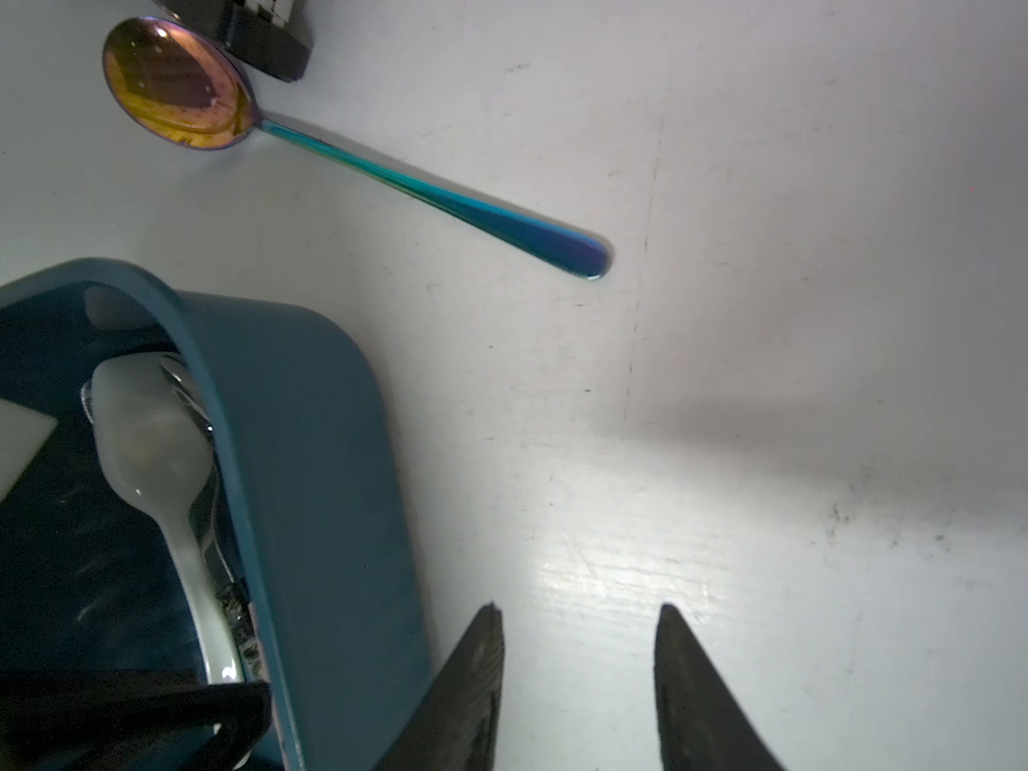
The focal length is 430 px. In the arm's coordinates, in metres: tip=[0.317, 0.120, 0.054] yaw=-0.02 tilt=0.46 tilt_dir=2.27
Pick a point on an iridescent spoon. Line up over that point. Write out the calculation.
Iridescent spoon: at (182, 89)
Going straight down, the gripper lands at: (613, 532)
Offset right in the image ~ -0.160 m
Offset up in the image ~ 0.142 m
Image right, in the arm's axes = (cos(yaw), sin(yaw)) = (cos(-0.02), sin(-0.02)) = (1.000, -0.020)
Image up, in the arm's axes = (-sin(yaw), cos(yaw)) = (0.020, 1.000)
Move = offset right * image right + offset up * image up = -0.160 * (1.000, -0.020) + 0.142 * (0.020, 1.000) = (-0.157, 0.145) m
Goal = tip + move = (0.317, 0.120) + (-0.157, 0.145) = (0.160, 0.265) m
Distance to move = sqrt((-0.157)**2 + 0.145**2) = 0.214 m
Already lined up (within 0.02 m)? 0.214 >= 0.02, so no
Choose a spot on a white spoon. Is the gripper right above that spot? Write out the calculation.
White spoon: at (156, 456)
Going straight down, the gripper lands at: (613, 532)
Offset right in the image ~ -0.186 m
Offset up in the image ~ 0.012 m
Image right, in the arm's axes = (cos(yaw), sin(yaw)) = (cos(-0.02), sin(-0.02)) = (1.000, -0.020)
Image up, in the arm's axes = (-sin(yaw), cos(yaw)) = (0.020, 1.000)
Move = offset right * image right + offset up * image up = -0.186 * (1.000, -0.020) + 0.012 * (0.020, 1.000) = (-0.186, 0.016) m
Goal = tip + move = (0.317, 0.120) + (-0.186, 0.016) = (0.131, 0.136) m
Distance to move = sqrt((-0.186)**2 + 0.016**2) = 0.187 m
Lined up (within 0.02 m)? 0.187 >= 0.02, so no
